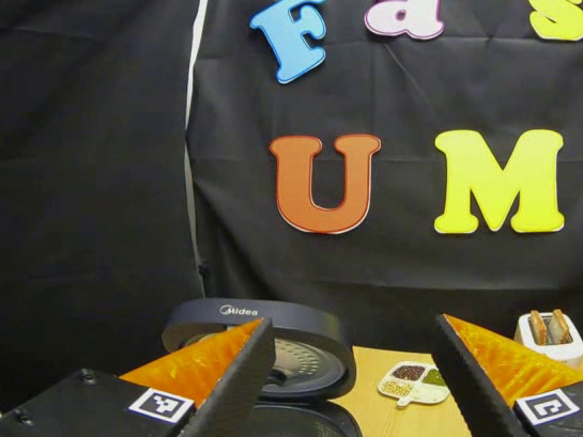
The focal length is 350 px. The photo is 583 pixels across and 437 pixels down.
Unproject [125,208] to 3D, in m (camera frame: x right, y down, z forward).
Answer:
(-0.484, -0.015, 0.909)

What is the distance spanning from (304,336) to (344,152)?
68.1cm

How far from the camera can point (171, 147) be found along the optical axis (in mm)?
1001

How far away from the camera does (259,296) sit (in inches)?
42.63

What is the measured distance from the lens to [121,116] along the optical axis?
858 mm

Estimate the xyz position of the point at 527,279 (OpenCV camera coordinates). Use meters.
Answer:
(0.603, 0.207, 0.731)

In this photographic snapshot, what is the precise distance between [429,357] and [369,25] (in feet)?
3.428

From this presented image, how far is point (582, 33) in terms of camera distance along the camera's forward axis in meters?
0.528

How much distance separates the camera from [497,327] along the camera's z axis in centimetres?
77.3

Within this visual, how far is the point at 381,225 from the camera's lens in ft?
2.919

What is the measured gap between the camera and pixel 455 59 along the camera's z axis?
733 mm

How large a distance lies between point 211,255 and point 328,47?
32.61 inches

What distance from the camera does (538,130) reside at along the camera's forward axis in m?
0.676

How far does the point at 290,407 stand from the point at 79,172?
2.588ft

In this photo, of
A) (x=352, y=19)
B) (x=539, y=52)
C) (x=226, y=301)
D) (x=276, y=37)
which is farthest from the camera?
(x=276, y=37)

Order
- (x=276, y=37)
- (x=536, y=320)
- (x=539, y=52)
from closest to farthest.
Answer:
(x=536, y=320)
(x=539, y=52)
(x=276, y=37)

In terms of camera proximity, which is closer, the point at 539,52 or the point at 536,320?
the point at 536,320

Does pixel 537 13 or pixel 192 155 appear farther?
pixel 192 155

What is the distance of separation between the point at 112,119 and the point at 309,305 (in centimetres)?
82.6

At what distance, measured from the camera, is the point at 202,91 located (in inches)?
40.76

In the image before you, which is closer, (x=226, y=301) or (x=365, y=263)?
(x=226, y=301)

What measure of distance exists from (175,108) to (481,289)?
1078 mm

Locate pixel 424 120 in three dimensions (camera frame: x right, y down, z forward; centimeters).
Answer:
(34.0, -28.9, 80.3)
